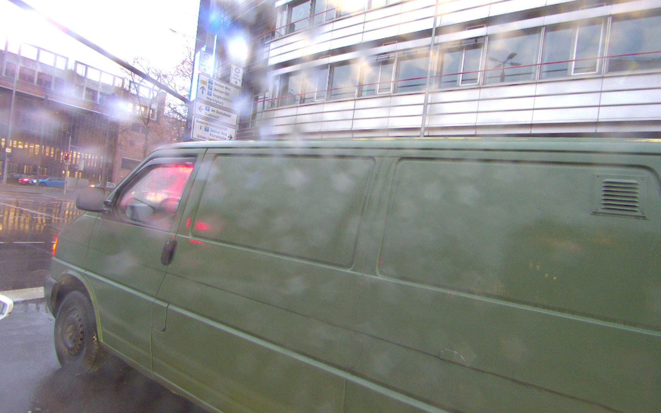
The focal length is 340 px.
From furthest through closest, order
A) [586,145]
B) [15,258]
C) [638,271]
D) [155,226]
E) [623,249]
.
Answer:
[15,258], [155,226], [586,145], [623,249], [638,271]

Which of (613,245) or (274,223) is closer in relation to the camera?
(613,245)

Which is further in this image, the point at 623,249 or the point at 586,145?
the point at 586,145

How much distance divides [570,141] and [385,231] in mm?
774

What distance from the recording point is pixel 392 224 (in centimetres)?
133

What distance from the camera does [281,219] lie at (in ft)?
5.27

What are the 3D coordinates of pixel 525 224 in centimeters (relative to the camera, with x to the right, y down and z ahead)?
(73, 3, 128)

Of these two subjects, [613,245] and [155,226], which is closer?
[613,245]

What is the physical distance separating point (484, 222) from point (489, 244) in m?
0.16

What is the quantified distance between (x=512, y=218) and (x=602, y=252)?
299 millimetres

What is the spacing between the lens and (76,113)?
53.9 m

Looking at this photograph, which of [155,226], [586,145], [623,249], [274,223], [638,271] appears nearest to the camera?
[638,271]

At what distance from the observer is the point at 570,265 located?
1183 millimetres

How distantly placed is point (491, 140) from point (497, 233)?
1.45ft

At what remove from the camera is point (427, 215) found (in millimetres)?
1292

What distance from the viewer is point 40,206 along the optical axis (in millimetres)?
34015

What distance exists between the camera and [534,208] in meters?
1.28

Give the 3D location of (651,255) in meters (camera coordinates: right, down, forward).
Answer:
(0.94, 0.11, 1.00)

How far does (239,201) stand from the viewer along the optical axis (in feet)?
6.29

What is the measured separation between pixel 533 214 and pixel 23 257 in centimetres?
4446

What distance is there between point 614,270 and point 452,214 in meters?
0.54

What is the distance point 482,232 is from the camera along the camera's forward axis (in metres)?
1.31

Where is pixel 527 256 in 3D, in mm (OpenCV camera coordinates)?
(711, 142, 1233)
